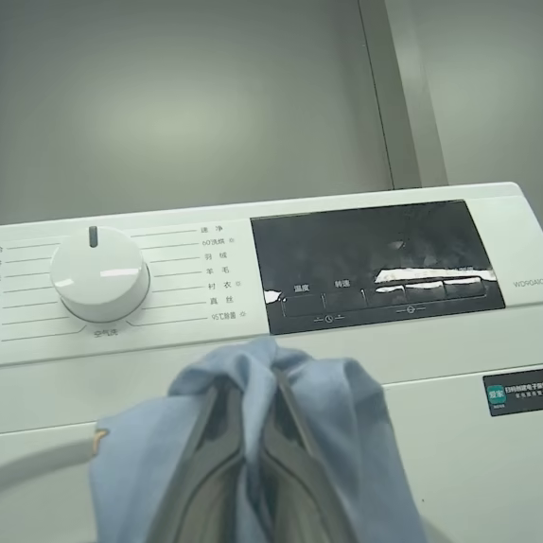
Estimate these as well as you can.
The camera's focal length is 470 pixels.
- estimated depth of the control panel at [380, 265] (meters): 0.31
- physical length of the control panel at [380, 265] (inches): 6
